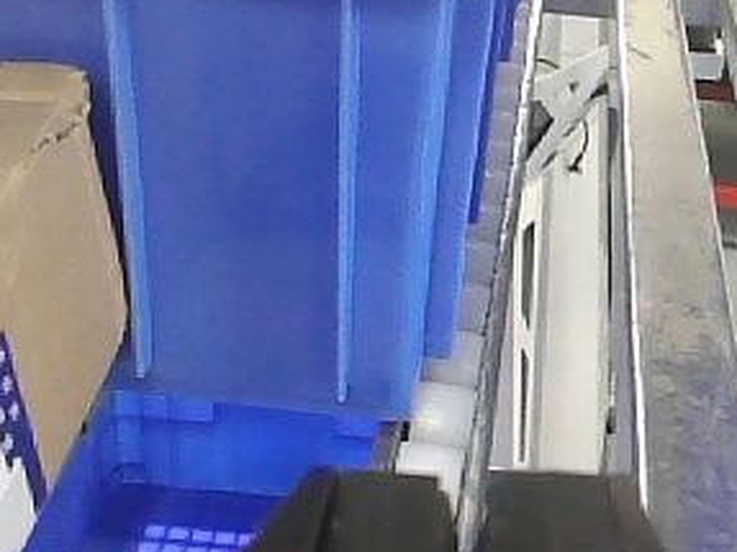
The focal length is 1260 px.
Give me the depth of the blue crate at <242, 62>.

357 mm.

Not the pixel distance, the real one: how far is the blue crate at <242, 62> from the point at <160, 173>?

43 mm.

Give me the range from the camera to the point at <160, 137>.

365 mm.

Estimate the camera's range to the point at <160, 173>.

374 mm.

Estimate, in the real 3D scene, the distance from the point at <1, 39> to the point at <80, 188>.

48 mm.

